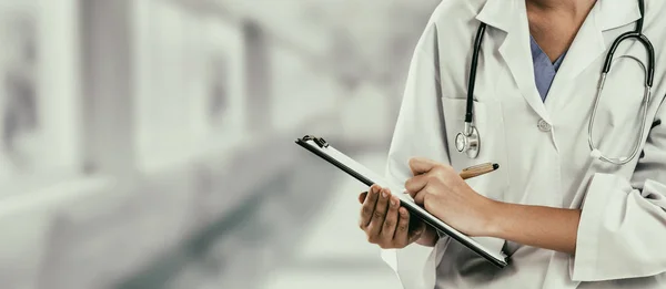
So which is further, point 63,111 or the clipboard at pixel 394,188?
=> Point 63,111 is further away.
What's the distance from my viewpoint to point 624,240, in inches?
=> The depth is 53.9 inches.
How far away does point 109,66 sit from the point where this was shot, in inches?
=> 68.3 inches from the camera.
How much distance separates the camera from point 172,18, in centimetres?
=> 195.5 centimetres.
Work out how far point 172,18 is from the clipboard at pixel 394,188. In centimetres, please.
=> Best guess: 69.5 centimetres.
